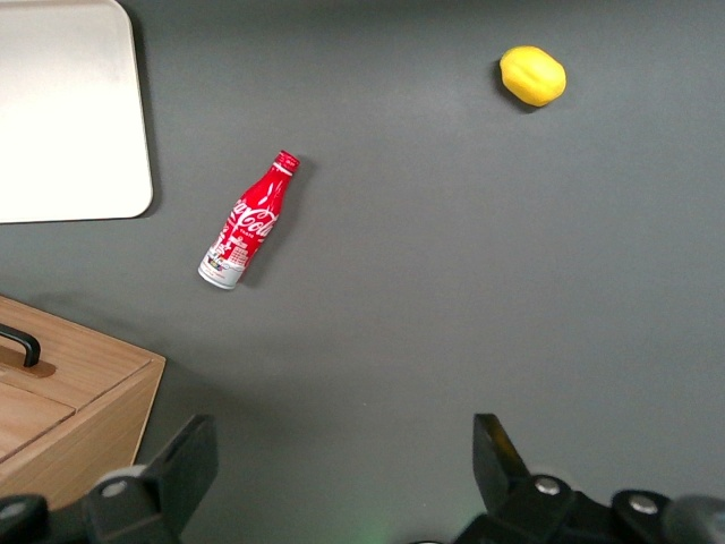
> To line the black handle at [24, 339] up vertically with the bottle at [253, 218] in the picture, must the black handle slide to the right?
yes
> Which sideways nudge to the black handle is the risky one with the bottle at [253, 218] nearby, left or right from the camera's view?
right
